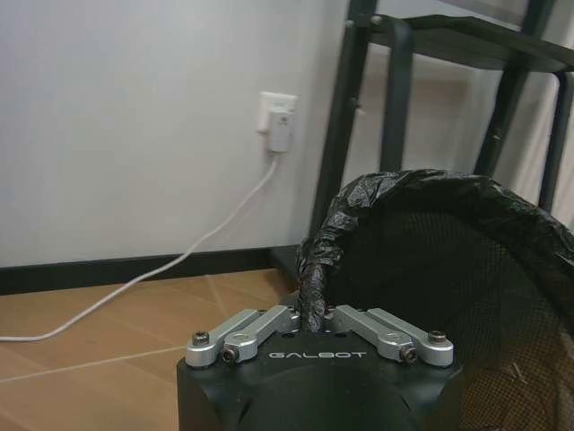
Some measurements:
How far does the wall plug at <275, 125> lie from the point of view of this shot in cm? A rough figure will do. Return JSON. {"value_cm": 77}
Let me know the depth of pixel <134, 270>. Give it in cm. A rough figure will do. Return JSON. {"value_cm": 78}
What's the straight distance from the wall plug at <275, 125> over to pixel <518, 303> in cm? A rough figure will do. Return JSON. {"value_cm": 61}
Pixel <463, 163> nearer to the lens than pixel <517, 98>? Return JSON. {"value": false}
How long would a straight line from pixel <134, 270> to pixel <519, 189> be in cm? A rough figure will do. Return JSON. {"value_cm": 106}
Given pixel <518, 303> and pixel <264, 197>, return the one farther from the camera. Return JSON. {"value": "pixel <264, 197>"}
